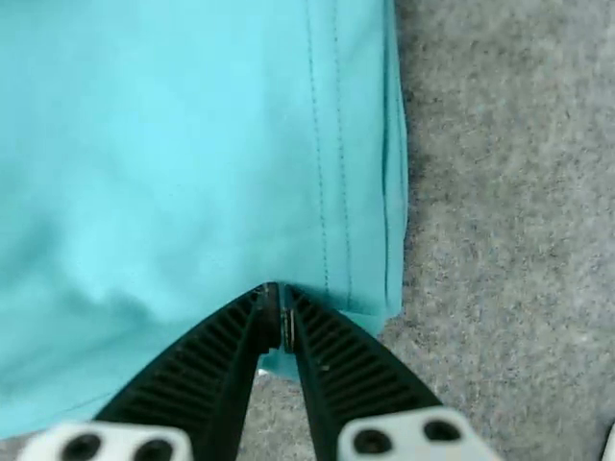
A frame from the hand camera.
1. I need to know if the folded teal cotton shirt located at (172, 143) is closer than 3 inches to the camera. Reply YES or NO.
NO
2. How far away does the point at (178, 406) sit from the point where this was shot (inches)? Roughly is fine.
3
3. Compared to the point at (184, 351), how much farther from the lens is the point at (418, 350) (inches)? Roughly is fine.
3
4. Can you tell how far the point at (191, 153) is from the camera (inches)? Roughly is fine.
5
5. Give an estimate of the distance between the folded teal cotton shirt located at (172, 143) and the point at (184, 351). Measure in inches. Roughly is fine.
3
